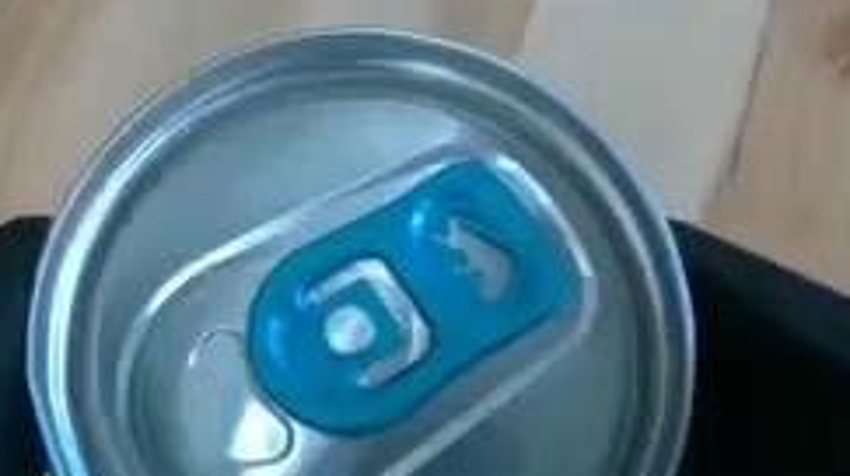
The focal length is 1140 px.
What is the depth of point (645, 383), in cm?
8.8
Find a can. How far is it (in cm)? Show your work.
Pixel: (362, 309)
Endpoints: (29, 364), (690, 364)
Size in pixels = 690 - 29 = 661 px
True size: about 5.1 cm
Distance from the camera = focal length * true size / size in pixels = 1140 * 5.1 / 661 = 8.8 cm
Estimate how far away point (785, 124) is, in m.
0.230
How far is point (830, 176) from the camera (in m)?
0.224
